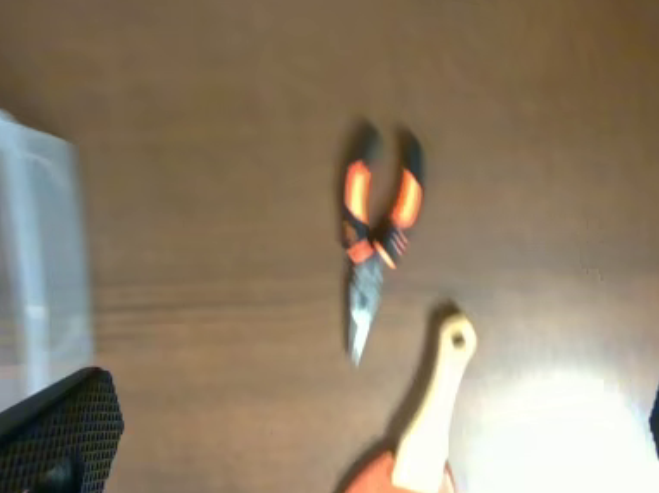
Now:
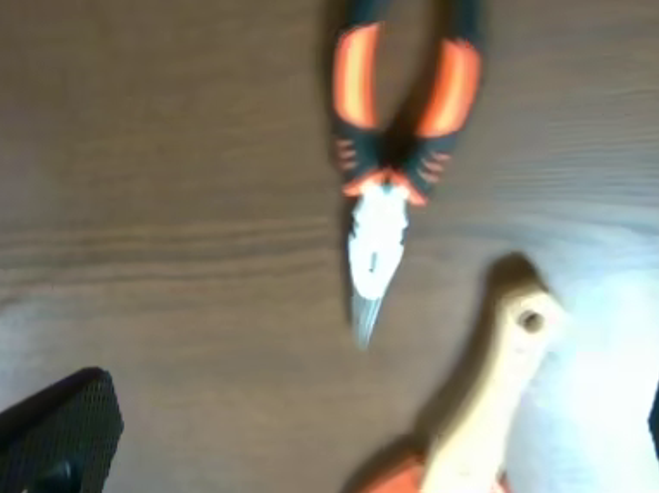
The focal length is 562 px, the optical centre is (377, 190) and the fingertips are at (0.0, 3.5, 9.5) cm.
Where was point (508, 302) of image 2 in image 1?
[444, 329]
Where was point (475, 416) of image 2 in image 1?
[425, 410]
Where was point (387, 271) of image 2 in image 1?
[372, 310]
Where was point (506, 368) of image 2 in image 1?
[443, 375]
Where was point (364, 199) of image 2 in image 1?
[360, 259]
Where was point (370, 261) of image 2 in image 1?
[362, 301]
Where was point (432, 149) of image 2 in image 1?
[399, 232]
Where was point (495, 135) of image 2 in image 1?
[434, 229]
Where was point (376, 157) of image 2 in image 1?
[367, 237]
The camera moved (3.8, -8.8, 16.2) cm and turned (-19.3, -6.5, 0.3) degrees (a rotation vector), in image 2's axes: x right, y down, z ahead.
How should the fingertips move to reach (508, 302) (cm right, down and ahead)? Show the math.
Same point in image 1: (444, 329)
Lens distortion: small
With the camera's turn undone = (444, 329) rotated by (19.3, 6.5, -0.3) degrees = (508, 137)
Disparity in y = 137 - 302 = -165 px
Pixels from centre = 137 - 190 = -53 px
Depth = (focal length * move down - pixels from centre * move ahead) / disparity = (562 * (-8.8) - (-53) * 16.2) / (-165) = (-4945.6 - (-858.6)) / (-165) = -4087 / (-165) = 24.8 cm
Right of the camera = (x - centre x) * depth / focal length = (508 - 377) * 24.8 / 562 = 5.8 cm
Down from the camera = (y - centre y) * depth / focal length = (302 - 190) * 24.8 / 562 = 4.9 cm
From the fingertips = (right, down, depth) - fingertips = (5.8, 4.9, 24.8) - (0.0, 3.5, 9.5) = (5.8, 1.4, 15.3) cm
Between the fingers? no
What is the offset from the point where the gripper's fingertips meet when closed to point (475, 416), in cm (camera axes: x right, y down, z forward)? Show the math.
Same point in image 1: (425, 410)
Lens distortion: small
With the camera's turn undone = (425, 410) rotated by (19.3, 6.5, -0.3) degrees = (486, 212)
Disparity in y = 212 - 416 = -204 px
Pixels from centre = 212 - 190 = 22 px
Depth = (focal length * move down - pixels from centre * move ahead) / disparity = (562 * (-8.8) - 22 * 16.2) / (-204) = (-4945.6 - 356.4) / (-204) = -5302 / (-204) = 26.0 cm
Right of the camera = (x - centre x) * depth / focal length = (475 - 377) * 26.0 / 562 = 4.5 cm
Down from the camera = (y - centre y) * depth / focal length = (416 - 190) * 26.0 / 562 = 10.5 cm
From the fingertips = (right, down, depth) - fingertips = (4.5, 10.5, 26.0) - (0.0, 3.5, 9.5) = (4.5, 7.0, 16.5) cm
Between the fingers? no
